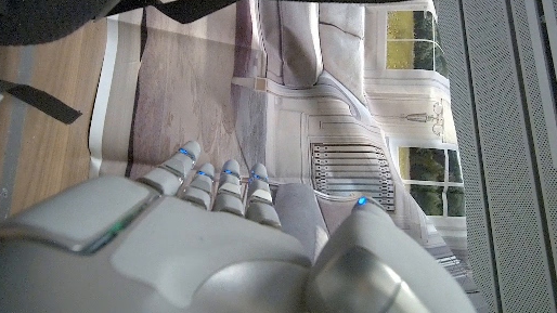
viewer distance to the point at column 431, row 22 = 67.1 cm
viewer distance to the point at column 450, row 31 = 143.1 cm
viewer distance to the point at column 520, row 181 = 112.9 cm
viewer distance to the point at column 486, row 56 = 127.2 cm
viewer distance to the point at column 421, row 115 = 65.9 cm
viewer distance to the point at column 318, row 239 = 46.8 cm
